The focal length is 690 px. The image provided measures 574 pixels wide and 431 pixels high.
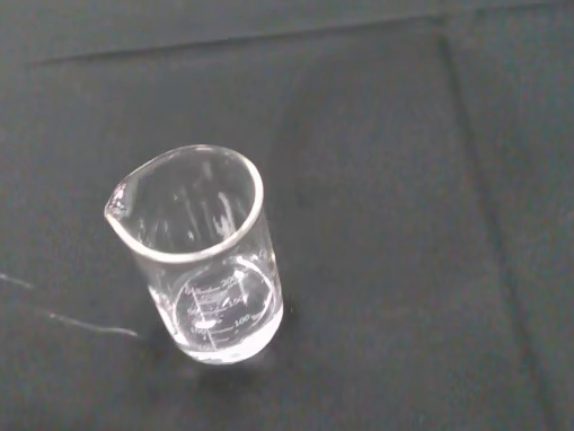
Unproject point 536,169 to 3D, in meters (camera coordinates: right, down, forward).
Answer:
(0.151, -0.028, 0.424)

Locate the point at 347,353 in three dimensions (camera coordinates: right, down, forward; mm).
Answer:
(31, 72, 359)

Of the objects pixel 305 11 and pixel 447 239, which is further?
pixel 305 11

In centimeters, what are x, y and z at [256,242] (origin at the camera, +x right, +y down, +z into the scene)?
(-1.4, 1.2, 31.6)

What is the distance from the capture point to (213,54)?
541 mm

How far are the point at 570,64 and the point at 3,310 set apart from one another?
15.82 inches

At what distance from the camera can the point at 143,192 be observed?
1.079ft

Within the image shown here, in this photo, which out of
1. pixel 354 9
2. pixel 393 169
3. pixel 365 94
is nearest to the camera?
pixel 393 169

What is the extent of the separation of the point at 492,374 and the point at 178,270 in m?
0.16

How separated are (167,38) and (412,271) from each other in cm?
30.0

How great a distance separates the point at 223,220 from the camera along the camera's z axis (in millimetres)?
344

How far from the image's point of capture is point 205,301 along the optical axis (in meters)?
0.32

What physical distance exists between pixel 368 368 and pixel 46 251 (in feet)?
0.70

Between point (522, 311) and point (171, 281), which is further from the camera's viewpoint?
point (522, 311)

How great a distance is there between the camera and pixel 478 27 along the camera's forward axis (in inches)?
20.52

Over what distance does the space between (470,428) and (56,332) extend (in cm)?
22.6

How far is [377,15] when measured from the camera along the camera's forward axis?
548 mm

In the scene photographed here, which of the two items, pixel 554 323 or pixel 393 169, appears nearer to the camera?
pixel 554 323

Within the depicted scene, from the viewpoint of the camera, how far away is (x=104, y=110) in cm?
51.3

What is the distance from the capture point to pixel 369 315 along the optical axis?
1.222ft

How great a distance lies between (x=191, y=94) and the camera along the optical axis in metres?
0.51

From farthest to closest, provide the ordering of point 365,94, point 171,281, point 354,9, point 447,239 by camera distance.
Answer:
point 354,9 > point 365,94 > point 447,239 > point 171,281

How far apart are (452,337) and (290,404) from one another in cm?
9.0
